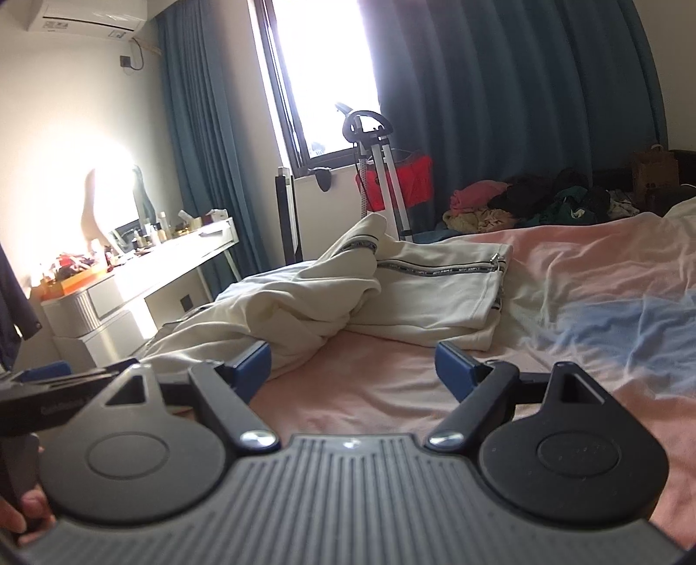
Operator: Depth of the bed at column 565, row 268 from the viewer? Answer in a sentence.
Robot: It's 51 cm away.
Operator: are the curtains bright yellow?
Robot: no, they're dark blue
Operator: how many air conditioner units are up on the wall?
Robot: there is one air conditioner unit on the wall.
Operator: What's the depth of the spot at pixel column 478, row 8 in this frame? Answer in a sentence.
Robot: It's roughly 120 cm from the lens.
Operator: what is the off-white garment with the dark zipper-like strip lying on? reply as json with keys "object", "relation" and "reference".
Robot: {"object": "off-white garment", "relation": "on", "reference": "bed"}
